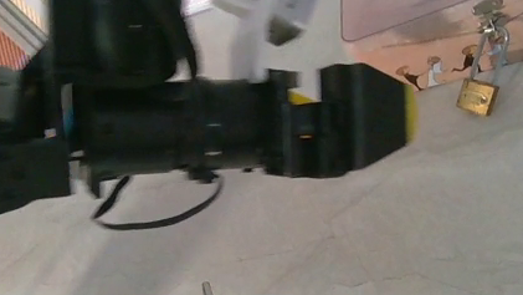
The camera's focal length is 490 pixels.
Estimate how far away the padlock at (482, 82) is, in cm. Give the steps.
Real span ~ 7.3 cm
Opposite edges: (472, 112), (501, 27)
Span in the image = sqrt((501 - 472)**2 + (112 - 27)**2) = 90 px
Distance from the camera = focal length * real span / span in the image = 490 * 7.3 / 90 = 39.7 cm
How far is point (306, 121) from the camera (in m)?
0.277
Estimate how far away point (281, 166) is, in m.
0.286
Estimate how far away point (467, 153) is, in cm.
41.7
